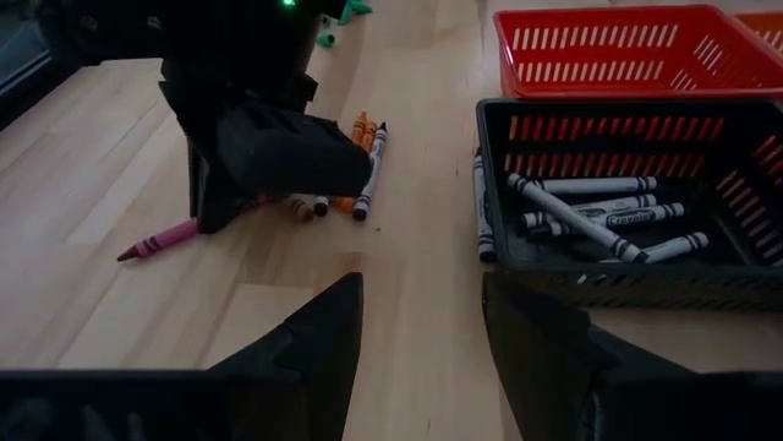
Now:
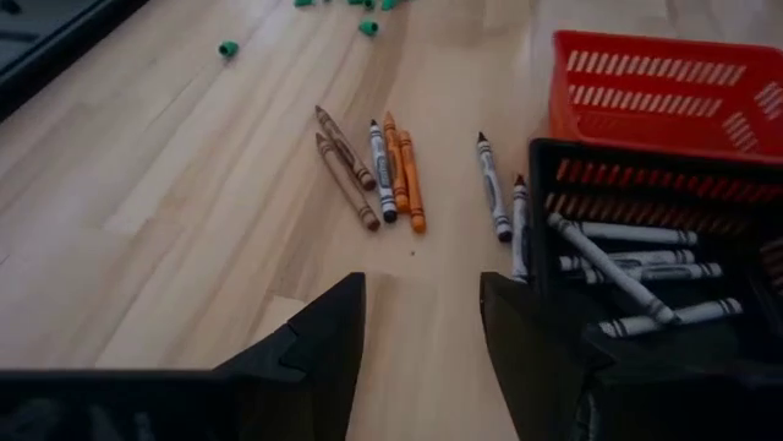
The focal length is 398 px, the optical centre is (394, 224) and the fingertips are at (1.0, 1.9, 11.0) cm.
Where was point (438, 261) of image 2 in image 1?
[405, 234]
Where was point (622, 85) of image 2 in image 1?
[567, 57]
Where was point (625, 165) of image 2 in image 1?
[573, 117]
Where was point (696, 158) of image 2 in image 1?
[638, 100]
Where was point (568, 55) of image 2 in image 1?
[512, 35]
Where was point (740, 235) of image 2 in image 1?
[698, 175]
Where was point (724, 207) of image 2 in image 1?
[677, 148]
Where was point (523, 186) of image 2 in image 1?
[480, 156]
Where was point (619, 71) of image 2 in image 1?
[562, 45]
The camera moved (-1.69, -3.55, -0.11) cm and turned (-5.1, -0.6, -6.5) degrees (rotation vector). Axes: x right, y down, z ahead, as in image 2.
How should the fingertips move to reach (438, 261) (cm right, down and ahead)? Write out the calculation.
Match in image 1: (405, 234)
Lens distortion: small
Without the rotation = (405, 234) rotated by (5.1, 0.6, 6.5) degrees = (410, 200)
Shift in y = 200 − 261 = -61 px
Pixels from centre = 200 − 224 = -24 px
Depth = (focal length × move down − pixels from centre × move ahead) / shift = (398 × (-3.55) − (-24) × (-0.11)) / (-61) = (-1412.9 − 2.64) / (-61) = -1415.54 / (-61) = 23.2 cm
Right of the camera = (x − centre x) × depth / focal length = (438 − 394) × 23.2 / 398 = 2.6 cm
Down from the camera = (y − centre y) × depth / focal length = (261 − 224) × 23.2 / 398 = 2.2 cm
From the fingertips = (right, down, depth) − fingertips = (2.6, 2.2, 23.2) − (1.0, 1.9, 11.0) = (1.6, 0.3, 12.2) cm
Would the fingertips close on that exact spot? no
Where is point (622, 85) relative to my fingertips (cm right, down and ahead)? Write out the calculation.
Match in image 1: (567, 57)
Lens distortion: small
Without the rotation = (567, 57) rotated by (5.1, 0.6, 6.5) degrees = (600, 35)
Shift in y = 35 − 85 = -50 px
Pixels from centre = 35 − 224 = -189 px
Depth = (focal length × move down − pixels from centre × move ahead) / shift = (398 × (-3.55) − (-189) × (-0.11)) / (-50) = (-1412.9 − 20.79) / (-50) = -1433.69 / (-50) = 28.7 cm
Right of the camera ≈ 16.7 cm
Down from the camera ≈ -10.1 cm
From the fingertips = (right, down, depth) − fingertips = (16.7, -10.1, 28.7) − (1.0, 1.9, 11.0) = (15.7, -12.0, 17.7) cm
Would the fingertips close on that exact spot? no
